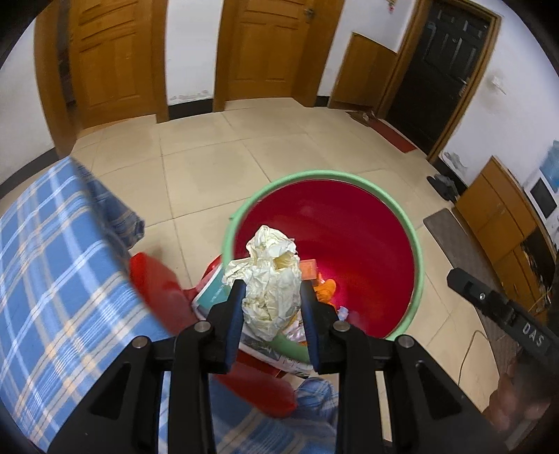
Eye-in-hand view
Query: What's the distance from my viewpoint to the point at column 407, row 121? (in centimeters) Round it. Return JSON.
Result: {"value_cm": 190}
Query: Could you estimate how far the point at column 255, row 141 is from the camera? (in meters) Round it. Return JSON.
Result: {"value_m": 1.27}
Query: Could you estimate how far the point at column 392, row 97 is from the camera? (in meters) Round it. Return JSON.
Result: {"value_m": 1.91}
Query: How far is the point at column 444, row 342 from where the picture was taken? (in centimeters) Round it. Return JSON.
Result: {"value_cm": 67}
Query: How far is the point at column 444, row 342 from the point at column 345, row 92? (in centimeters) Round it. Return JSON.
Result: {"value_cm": 226}
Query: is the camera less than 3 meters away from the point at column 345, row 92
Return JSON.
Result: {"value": true}
